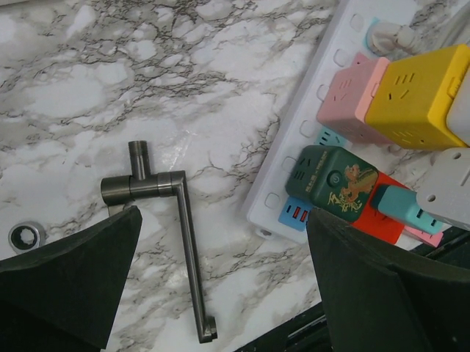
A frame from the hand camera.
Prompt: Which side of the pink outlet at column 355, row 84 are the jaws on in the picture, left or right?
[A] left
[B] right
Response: A

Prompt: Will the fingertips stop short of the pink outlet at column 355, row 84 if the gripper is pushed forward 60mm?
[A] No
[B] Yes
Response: B

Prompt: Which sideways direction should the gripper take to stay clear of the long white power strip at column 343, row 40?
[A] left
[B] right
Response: A

